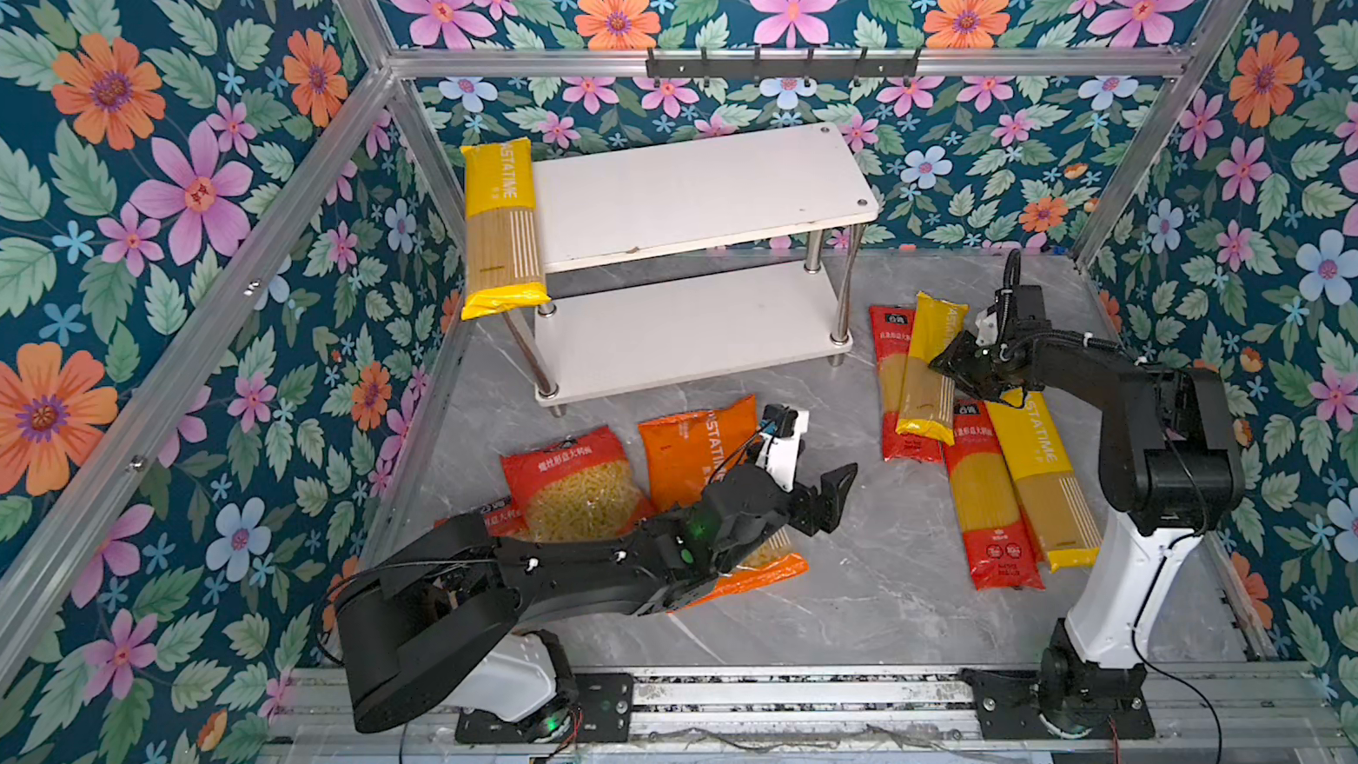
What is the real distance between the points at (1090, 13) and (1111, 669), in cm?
83.9
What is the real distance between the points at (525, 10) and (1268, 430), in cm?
117.0
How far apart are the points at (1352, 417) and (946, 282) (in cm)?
58.9
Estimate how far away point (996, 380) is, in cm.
89.6
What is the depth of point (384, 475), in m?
0.987
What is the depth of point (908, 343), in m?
1.062
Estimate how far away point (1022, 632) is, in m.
0.817
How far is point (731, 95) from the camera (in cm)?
101.7
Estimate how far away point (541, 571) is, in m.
0.493
